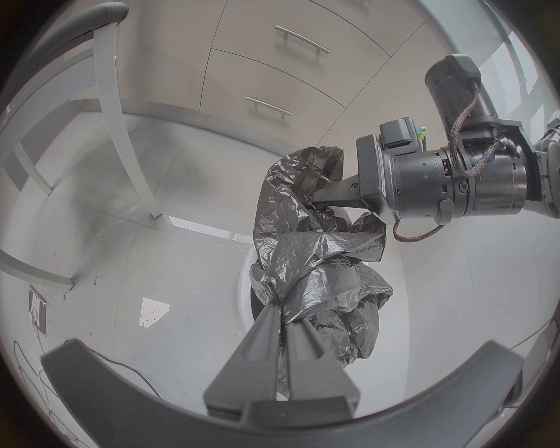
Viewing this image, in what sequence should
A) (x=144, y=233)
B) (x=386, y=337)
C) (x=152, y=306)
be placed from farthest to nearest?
1. (x=386, y=337)
2. (x=144, y=233)
3. (x=152, y=306)

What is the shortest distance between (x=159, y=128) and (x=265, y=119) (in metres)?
0.44

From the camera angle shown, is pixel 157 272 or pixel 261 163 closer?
pixel 157 272

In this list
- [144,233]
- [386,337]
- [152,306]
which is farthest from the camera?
[386,337]

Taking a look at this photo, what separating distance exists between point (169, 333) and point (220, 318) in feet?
0.42

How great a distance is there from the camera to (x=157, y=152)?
0.40 m

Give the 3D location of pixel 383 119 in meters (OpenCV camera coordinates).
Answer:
(0.370, -0.376, 0.398)

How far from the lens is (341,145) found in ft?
1.75

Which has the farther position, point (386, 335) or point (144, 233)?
point (386, 335)

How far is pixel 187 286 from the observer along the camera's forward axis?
315mm

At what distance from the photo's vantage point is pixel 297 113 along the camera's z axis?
17.26 inches

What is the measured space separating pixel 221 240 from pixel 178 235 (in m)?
0.12

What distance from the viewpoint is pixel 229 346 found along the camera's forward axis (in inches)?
11.62

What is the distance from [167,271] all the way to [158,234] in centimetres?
10.0

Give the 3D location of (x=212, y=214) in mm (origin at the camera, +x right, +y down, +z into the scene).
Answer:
(-199, -31, 418)

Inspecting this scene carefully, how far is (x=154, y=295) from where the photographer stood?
0.880ft

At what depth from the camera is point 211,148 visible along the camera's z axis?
51.0cm

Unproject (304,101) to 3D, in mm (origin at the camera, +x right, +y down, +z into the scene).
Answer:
(80, -399, 395)

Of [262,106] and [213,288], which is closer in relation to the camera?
[213,288]

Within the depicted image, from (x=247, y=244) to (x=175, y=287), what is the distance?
0.22 meters

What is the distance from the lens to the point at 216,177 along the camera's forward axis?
0.47 metres

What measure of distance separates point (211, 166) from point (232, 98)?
0.25 metres

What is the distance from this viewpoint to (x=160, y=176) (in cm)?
38.3
